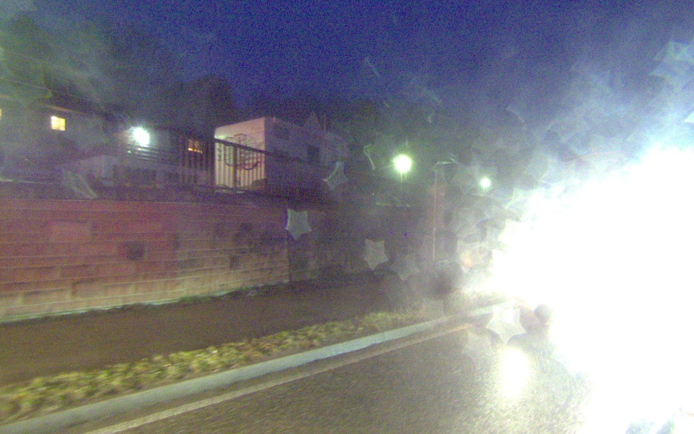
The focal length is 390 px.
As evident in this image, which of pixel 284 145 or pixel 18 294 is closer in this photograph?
pixel 18 294

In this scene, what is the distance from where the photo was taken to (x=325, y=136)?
1481 cm

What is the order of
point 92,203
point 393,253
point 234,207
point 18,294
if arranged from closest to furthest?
point 18,294
point 92,203
point 234,207
point 393,253

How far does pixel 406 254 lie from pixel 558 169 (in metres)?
19.9

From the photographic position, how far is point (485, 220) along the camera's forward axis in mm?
29720

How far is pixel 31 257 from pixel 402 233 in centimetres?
1214

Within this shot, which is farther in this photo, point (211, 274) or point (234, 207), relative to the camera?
point (234, 207)

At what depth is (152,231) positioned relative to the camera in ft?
20.1

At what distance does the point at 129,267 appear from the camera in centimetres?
586

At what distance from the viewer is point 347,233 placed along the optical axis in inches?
455

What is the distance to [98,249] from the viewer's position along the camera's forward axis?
18.4 feet

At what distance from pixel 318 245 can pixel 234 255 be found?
9.76ft

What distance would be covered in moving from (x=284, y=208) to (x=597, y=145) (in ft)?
69.6

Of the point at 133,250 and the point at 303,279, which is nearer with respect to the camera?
the point at 133,250

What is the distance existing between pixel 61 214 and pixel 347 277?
6.54 m

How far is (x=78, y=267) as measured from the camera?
541cm

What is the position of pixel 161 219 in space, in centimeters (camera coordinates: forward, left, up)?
(621, 298, -3)

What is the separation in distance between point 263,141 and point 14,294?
7920 mm

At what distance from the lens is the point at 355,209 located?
12134 millimetres

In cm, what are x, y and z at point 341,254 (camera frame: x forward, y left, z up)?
(1109, 17, -101)

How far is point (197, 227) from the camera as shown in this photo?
6745 millimetres

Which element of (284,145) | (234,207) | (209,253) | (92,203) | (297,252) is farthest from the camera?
(284,145)

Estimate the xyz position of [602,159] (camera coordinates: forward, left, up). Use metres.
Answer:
(22.81, -14.30, 3.10)
